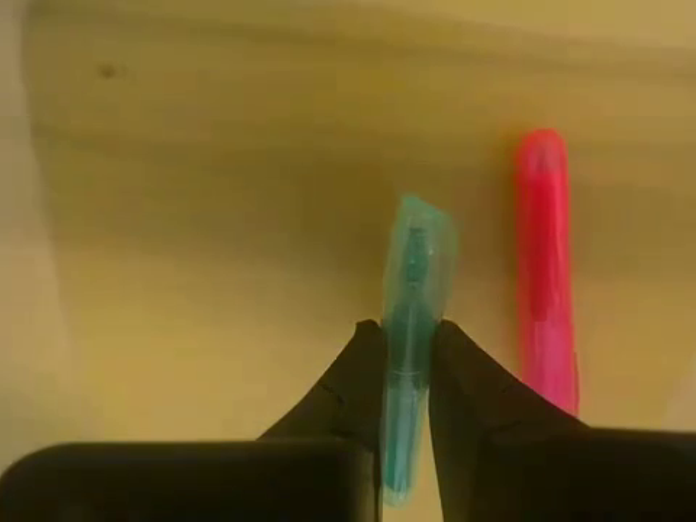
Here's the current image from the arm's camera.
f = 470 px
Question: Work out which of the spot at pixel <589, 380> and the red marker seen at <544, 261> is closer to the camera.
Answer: the red marker seen at <544, 261>

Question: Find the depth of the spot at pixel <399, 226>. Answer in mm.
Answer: 111 mm

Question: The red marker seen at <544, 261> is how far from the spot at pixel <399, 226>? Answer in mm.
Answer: 35 mm

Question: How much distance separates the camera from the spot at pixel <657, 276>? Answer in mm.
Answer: 116 mm

